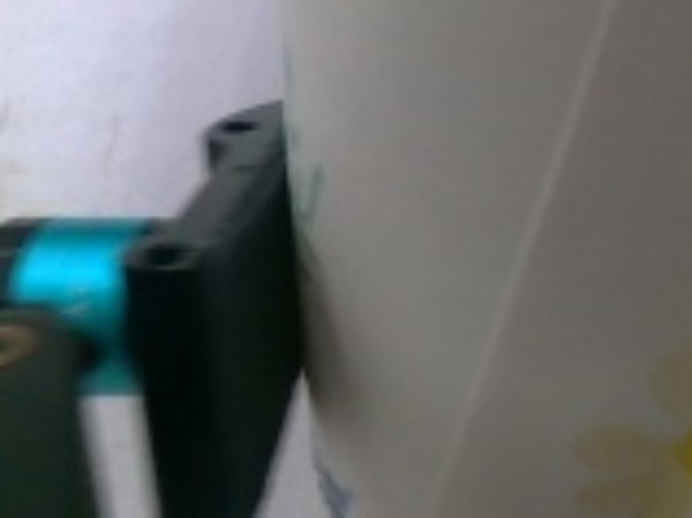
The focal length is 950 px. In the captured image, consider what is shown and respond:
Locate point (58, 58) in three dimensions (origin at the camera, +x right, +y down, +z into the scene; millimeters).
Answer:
(-58, -42, 203)

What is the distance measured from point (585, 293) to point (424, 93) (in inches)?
0.63

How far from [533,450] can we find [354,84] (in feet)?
0.091

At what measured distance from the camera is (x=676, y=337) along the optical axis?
5.8cm

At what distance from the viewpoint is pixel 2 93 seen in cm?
20.2

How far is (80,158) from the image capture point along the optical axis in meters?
0.195

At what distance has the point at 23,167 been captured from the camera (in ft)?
0.646

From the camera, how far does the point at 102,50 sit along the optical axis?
20.2 cm

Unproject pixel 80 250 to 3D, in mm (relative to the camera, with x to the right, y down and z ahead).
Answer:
(-21, -1, 83)

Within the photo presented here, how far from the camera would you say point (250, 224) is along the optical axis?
0.082 metres

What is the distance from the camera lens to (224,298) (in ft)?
0.257

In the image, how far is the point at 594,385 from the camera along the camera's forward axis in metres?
0.061

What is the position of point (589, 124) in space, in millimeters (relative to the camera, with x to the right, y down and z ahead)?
(14, -8, 53)

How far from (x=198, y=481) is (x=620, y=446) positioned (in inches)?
1.44

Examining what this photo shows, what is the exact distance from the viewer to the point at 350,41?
0.061m
